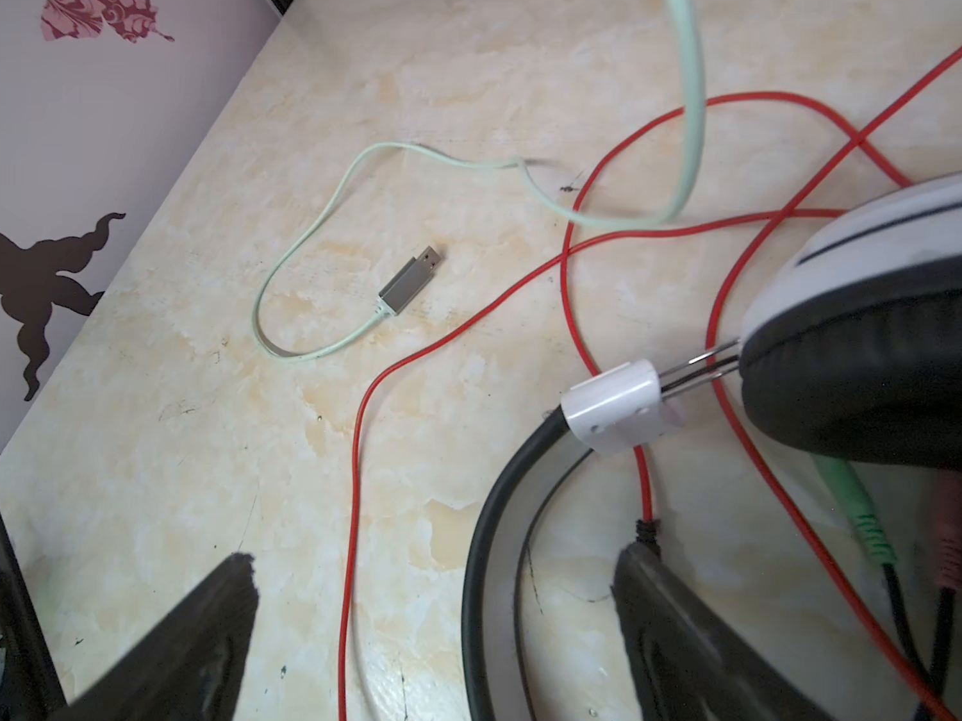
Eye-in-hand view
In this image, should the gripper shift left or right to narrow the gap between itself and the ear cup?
Right.
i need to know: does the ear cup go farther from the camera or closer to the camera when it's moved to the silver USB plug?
Farther.
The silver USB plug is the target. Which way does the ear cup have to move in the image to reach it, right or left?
Left.
